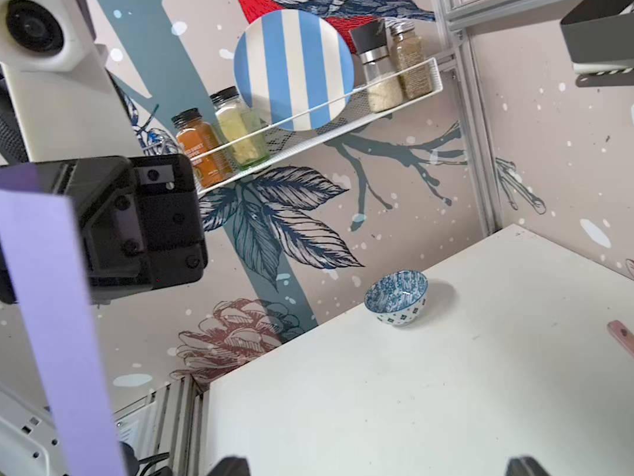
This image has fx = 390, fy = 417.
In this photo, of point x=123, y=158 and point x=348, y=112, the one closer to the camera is point x=123, y=158.
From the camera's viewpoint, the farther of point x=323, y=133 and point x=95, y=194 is point x=323, y=133.
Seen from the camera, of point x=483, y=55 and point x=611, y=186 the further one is point x=483, y=55.
